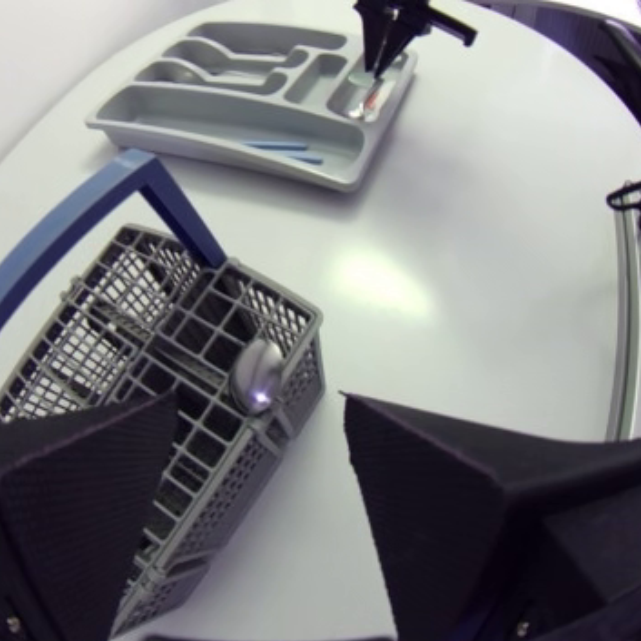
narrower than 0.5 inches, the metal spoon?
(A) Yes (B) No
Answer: B
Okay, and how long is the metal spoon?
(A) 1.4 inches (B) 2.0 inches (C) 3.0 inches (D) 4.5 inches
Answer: A
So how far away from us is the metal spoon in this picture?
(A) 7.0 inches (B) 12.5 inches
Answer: A
